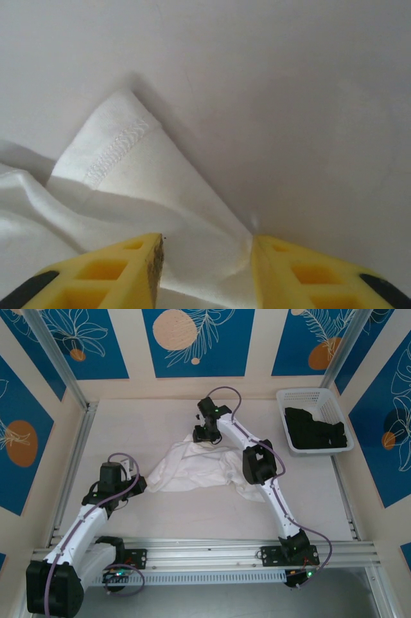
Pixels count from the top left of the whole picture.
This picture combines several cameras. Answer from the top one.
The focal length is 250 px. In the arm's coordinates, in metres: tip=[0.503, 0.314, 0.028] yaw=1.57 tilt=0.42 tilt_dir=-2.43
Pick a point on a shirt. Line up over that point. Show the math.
Shirt: pixel (129, 175)
Going straight down, the gripper lands at: (210, 241)
Gap right in the picture ≈ -0.034 m
Gap up in the picture ≈ 0.024 m
Picture right, in the arm's axes = (cos(yaw), sin(yaw)) = (cos(1.57), sin(1.57)) = (0.001, 1.000)
Picture up, in the arm's axes = (-sin(yaw), cos(yaw)) = (-1.000, 0.001)
Move = gap right × picture right + gap up × picture up = -0.034 × (0.001, 1.000) + 0.024 × (-1.000, 0.001) = (-0.024, -0.034) m
Goal = tip + move = (0.503, 0.314) + (-0.024, -0.034) = (0.479, 0.280) m
Length of the move = √((-0.024)² + (-0.034)²) = 0.042 m
Lined up before moving (within 0.02 m)? 0.042 ≥ 0.02, so no
